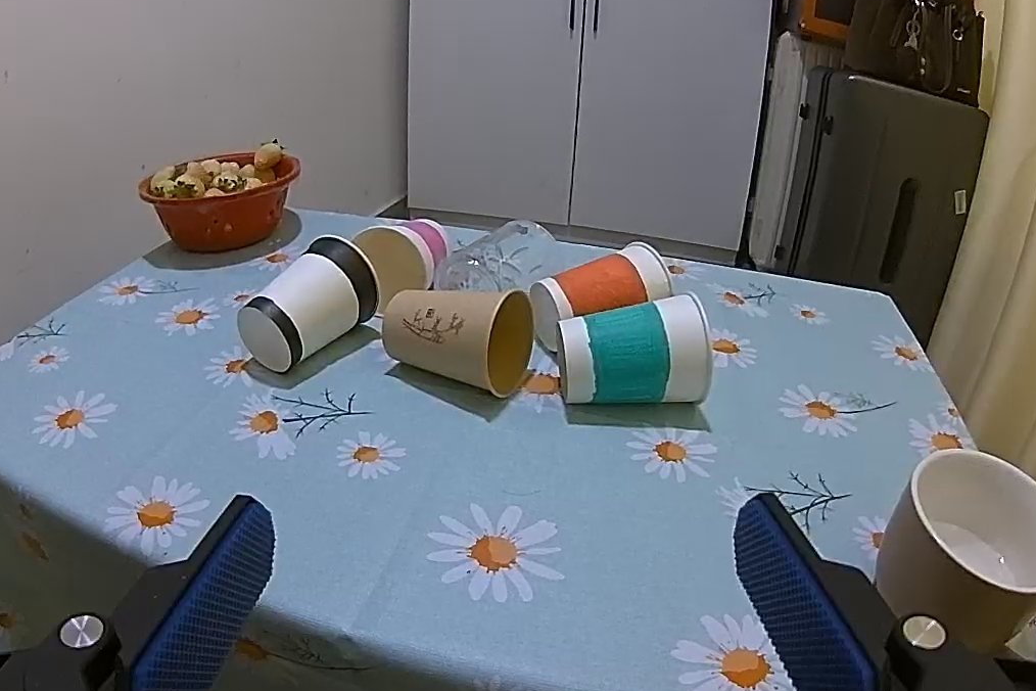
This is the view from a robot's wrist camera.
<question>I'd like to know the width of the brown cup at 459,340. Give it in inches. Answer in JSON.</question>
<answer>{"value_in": 2.4}</answer>
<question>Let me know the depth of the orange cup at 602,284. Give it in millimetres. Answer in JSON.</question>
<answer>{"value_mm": 451}</answer>
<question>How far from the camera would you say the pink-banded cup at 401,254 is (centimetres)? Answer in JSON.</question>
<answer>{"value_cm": 48.8}</answer>
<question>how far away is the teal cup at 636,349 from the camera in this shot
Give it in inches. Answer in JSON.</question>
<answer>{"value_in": 15.1}</answer>
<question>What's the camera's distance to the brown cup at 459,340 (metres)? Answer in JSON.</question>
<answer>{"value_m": 0.393}</answer>
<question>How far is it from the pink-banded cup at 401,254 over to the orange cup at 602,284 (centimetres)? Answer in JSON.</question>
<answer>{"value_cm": 15.9}</answer>
